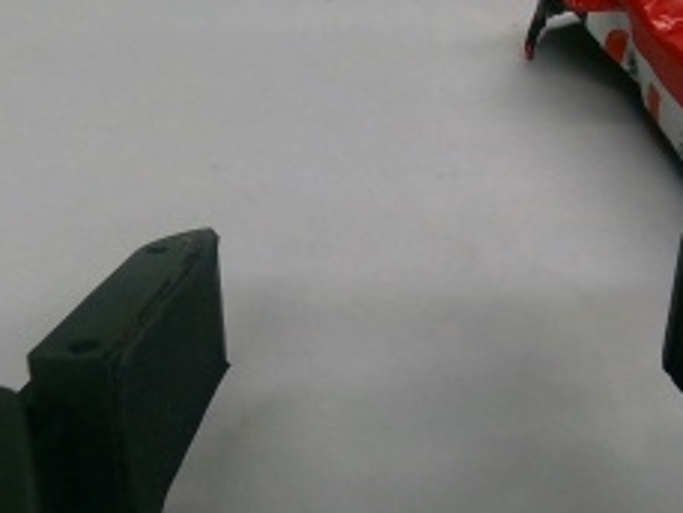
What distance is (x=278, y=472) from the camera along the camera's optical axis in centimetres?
11.1

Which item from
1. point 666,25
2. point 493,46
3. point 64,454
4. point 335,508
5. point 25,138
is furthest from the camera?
point 493,46

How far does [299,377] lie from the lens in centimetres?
12.1

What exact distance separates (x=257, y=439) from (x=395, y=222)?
2.12 inches

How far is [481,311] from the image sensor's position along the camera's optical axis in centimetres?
12.8

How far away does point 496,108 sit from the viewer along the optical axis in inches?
6.30

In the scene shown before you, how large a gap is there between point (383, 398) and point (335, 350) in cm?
1.3

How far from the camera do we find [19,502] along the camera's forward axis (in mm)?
53

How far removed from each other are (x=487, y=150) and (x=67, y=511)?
116mm

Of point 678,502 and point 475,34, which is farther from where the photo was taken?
point 475,34

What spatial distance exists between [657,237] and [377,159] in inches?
2.56

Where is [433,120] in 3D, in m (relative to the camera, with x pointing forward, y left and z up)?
(0.157, -0.023, 0.033)

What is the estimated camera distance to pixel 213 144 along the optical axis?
15.2 centimetres

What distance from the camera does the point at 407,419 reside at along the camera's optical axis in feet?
0.381

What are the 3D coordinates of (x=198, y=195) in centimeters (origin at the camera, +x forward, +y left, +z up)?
(14.4, 3.1, 1.3)

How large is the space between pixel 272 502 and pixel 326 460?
0.011 m

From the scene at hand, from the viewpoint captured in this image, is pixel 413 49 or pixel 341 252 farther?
pixel 413 49

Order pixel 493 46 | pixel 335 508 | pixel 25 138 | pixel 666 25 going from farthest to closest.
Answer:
pixel 493 46
pixel 25 138
pixel 666 25
pixel 335 508

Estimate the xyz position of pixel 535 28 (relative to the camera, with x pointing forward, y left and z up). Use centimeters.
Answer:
(16.1, -5.0, 5.9)

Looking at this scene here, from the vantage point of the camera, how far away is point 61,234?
138 mm

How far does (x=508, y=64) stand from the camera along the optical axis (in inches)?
6.68

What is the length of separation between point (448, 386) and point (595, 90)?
9.3cm
